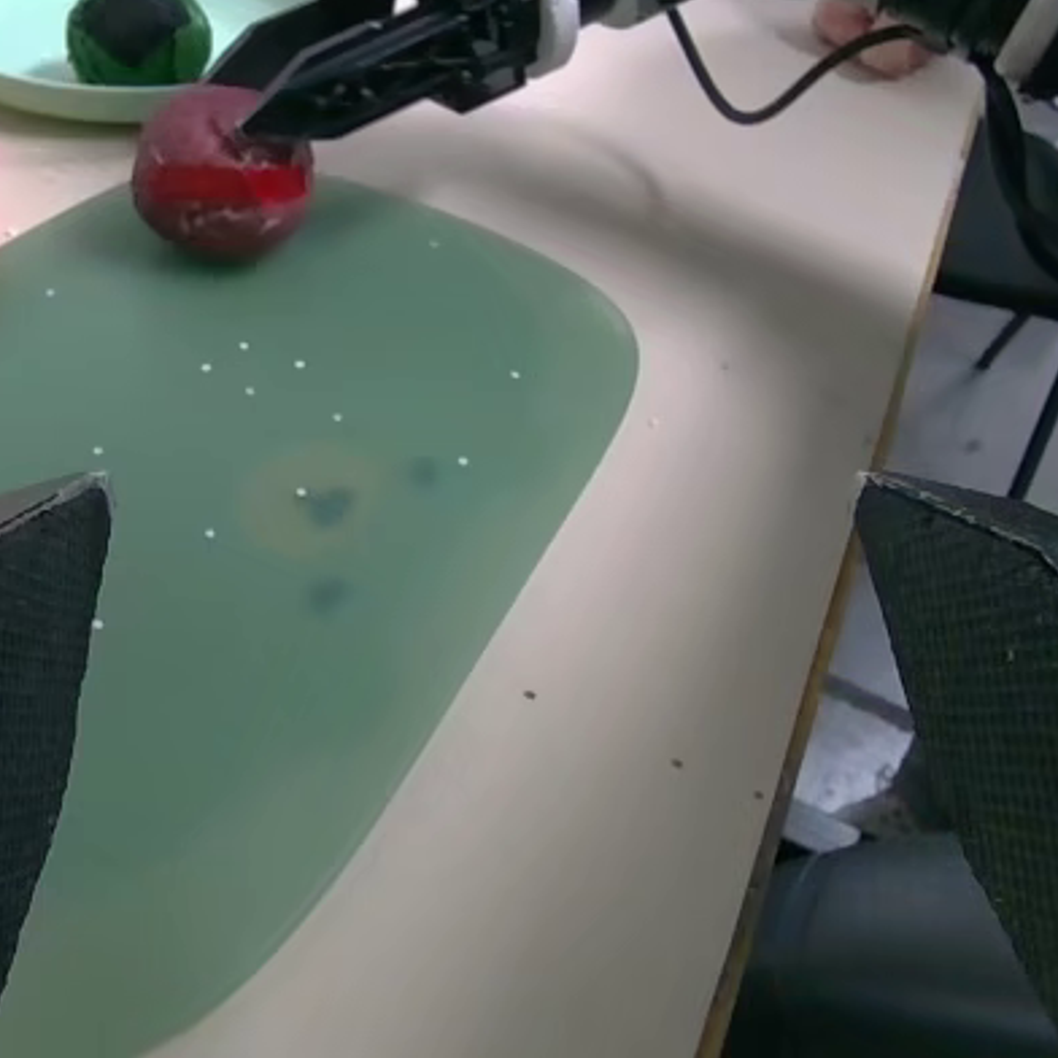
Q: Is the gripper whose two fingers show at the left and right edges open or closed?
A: It is open, with its two fingers spread wide apart.
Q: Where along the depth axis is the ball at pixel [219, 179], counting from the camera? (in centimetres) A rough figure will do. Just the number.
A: 33
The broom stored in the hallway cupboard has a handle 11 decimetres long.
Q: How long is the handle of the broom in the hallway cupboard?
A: The broom's handle is 11 decimetres long.
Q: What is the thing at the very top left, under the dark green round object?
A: A pale plate or dish
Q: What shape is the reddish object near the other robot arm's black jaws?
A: Round, like a ball
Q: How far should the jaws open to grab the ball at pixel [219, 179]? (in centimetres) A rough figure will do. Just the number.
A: 6
